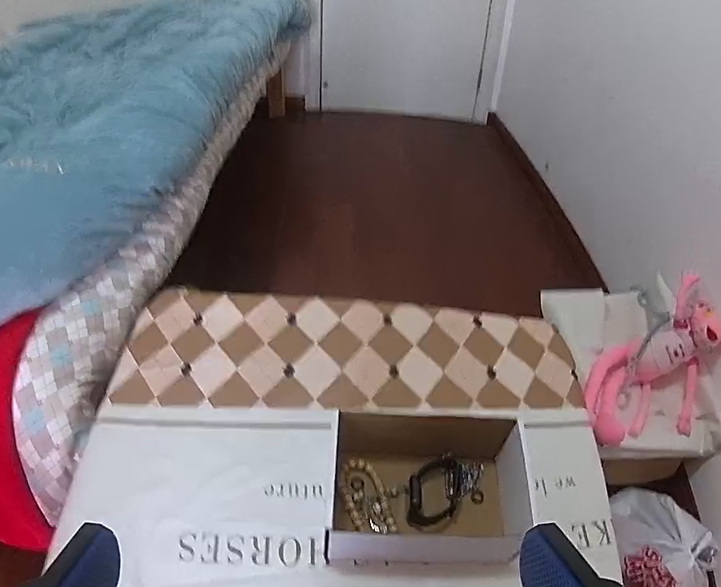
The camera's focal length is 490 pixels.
Estimate, in the real 3D scene, the distance from the surface at (616, 301) to the surface at (2, 298). (in centimeters) Digits only.

119.8

the depth at the surface at (708, 467), in centimeters? Digits only.

82.0

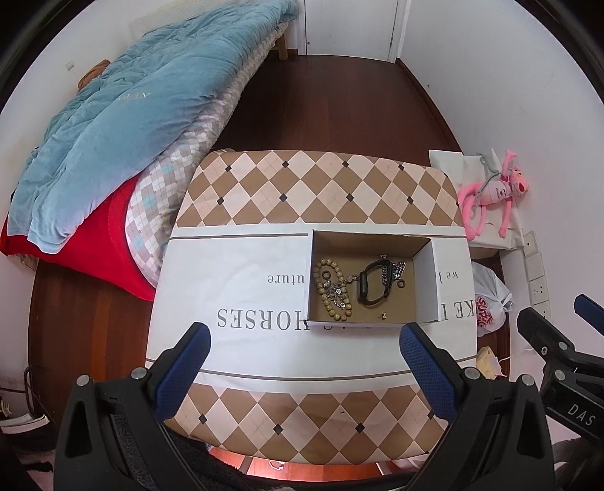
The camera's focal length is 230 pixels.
Estimate, in the real 3D scene, the distance from the surface at (420, 101) to the surface at (296, 164). (in centimeters) Digits only.

156.5

the depth at the surface at (243, 225), in centimeters? Digits only.

39.7

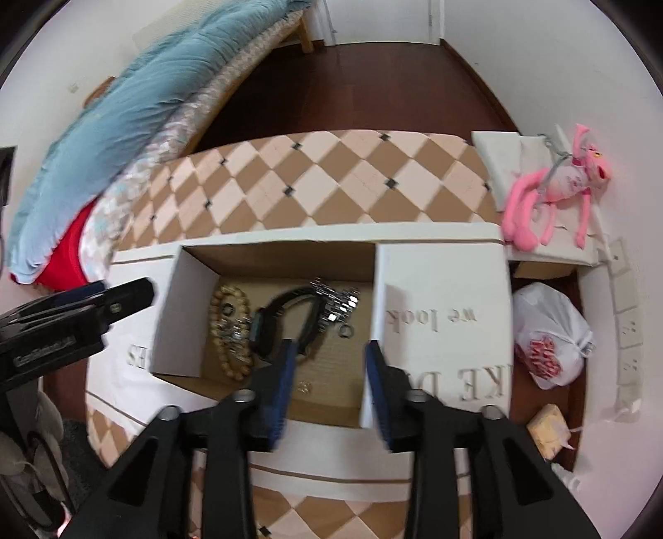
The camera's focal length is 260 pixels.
Estimate, in the real 3D scene, the distance from the surface at (431, 212) to the surface at (498, 176). (in centimeters) Digits only.

48.1

the depth at the surface at (427, 358), in centimeters? Digits only.

20.4

